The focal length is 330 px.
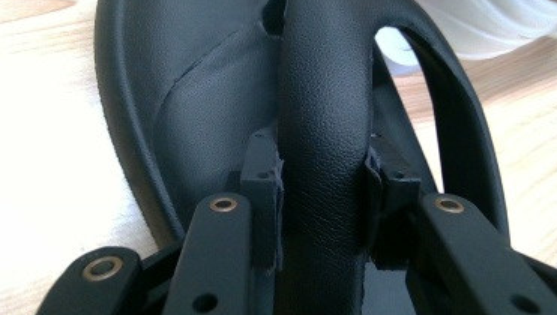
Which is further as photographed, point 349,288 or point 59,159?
point 59,159

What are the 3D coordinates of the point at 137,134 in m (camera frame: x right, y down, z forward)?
(-0.046, -0.008, 0.107)

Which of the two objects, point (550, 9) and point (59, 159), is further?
point (550, 9)

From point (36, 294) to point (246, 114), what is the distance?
0.103 m

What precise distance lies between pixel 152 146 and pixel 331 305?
7.7 cm

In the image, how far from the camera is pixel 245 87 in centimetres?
15.2

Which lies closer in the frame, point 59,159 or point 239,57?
point 59,159

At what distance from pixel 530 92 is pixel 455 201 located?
0.687ft

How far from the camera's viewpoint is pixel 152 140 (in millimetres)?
114

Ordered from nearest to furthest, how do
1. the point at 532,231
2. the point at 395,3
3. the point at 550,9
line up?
1. the point at 395,3
2. the point at 550,9
3. the point at 532,231

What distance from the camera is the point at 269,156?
0.291 feet

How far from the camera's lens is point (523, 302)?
51 millimetres

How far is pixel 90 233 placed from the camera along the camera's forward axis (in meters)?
0.123

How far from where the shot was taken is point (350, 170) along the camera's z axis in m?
0.091

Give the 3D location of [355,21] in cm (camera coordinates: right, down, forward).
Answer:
(2.4, -4.2, 9.9)

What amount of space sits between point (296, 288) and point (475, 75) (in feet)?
0.632

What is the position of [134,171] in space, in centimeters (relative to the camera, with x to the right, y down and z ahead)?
(-4.8, 0.5, 10.8)

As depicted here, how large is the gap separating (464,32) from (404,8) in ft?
0.198

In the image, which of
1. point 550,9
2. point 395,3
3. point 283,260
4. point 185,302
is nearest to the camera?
point 185,302

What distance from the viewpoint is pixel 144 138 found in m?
0.109

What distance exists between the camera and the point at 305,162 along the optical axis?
0.092 m

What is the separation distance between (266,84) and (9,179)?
0.108 meters

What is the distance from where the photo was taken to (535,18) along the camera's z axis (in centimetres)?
15.0
